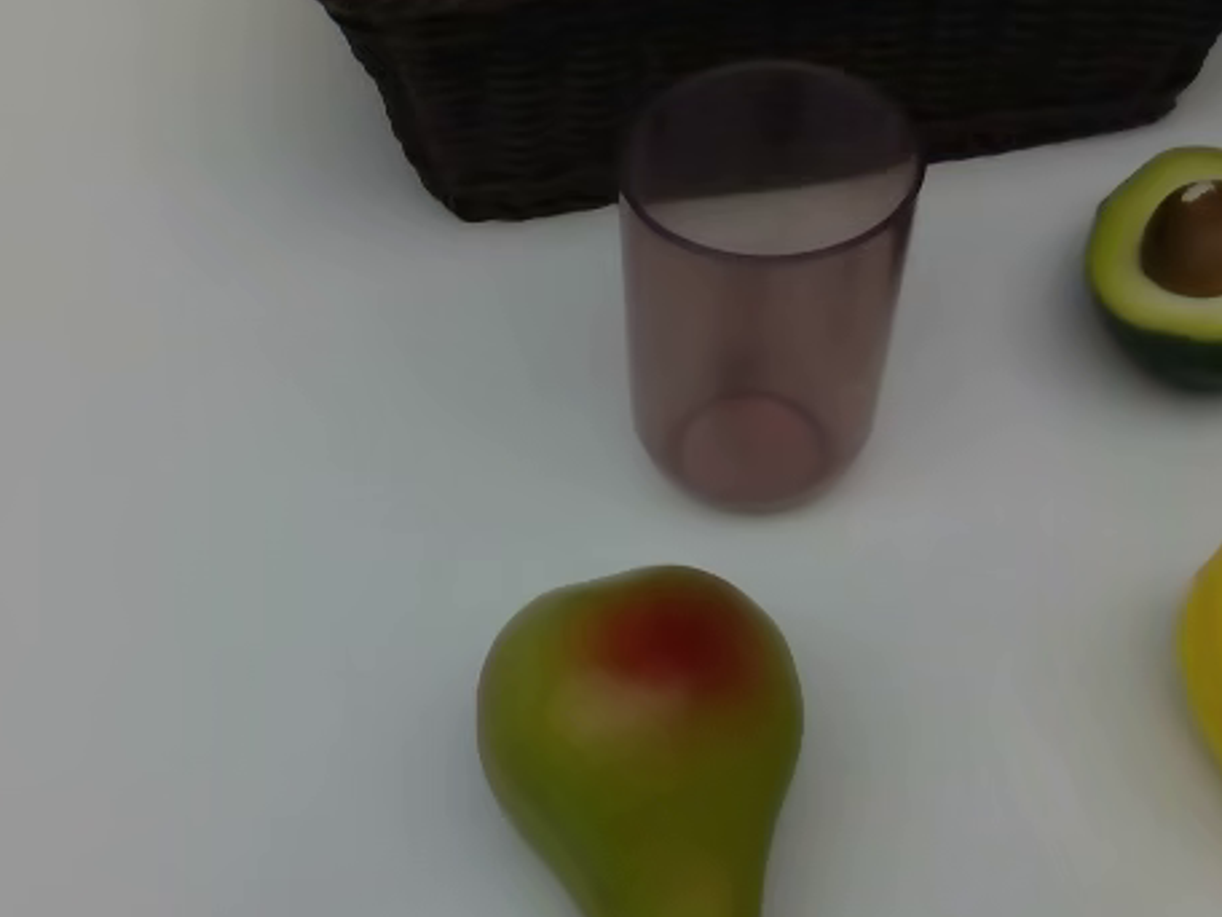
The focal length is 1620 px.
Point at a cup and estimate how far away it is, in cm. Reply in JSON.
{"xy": [770, 280], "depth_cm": 35.3}
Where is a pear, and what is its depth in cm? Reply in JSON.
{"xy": [647, 765], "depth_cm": 33.3}
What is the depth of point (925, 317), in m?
0.476
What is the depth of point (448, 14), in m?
0.423
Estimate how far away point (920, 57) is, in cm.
47.2
